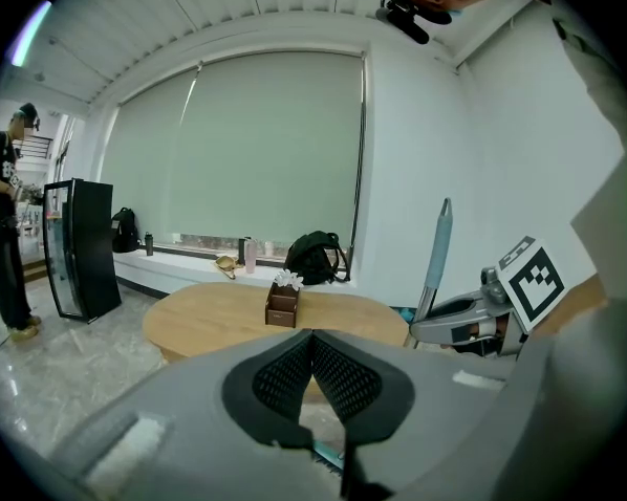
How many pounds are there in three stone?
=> There are 42 pounds in three stone.
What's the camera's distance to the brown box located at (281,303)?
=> around 0.518 metres
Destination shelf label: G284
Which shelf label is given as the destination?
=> G284
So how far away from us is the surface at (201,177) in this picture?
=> around 1.119 metres
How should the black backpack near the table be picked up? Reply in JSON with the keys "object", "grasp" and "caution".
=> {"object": "black backpack", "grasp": "lift it by the top handle or a strap", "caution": "lift slowly, as the contents may shift"}
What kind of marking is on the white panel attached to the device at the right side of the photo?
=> A black-and-white square marker pattern
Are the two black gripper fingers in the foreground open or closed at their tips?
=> Closed
